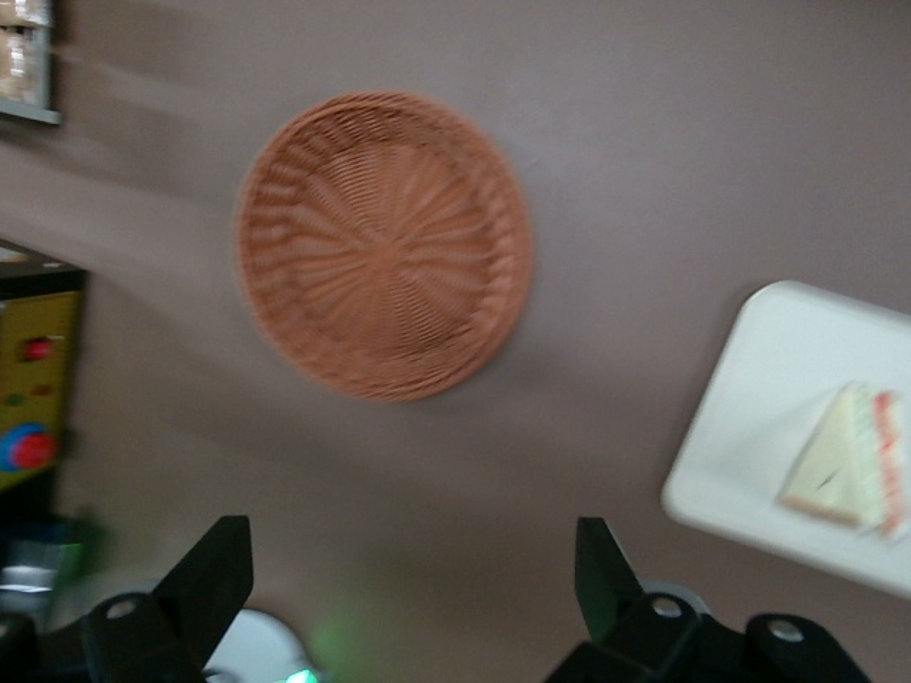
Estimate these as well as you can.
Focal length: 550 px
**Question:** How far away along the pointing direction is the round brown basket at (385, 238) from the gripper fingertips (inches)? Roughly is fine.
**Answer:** 17 in

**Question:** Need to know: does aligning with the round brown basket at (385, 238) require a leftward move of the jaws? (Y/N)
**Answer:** Y

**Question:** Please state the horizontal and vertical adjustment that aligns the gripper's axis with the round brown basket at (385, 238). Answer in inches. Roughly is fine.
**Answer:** 2 in to the left, 4 in up

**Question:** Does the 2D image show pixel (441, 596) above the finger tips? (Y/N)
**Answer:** N

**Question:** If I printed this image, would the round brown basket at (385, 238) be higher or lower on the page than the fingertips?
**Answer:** higher

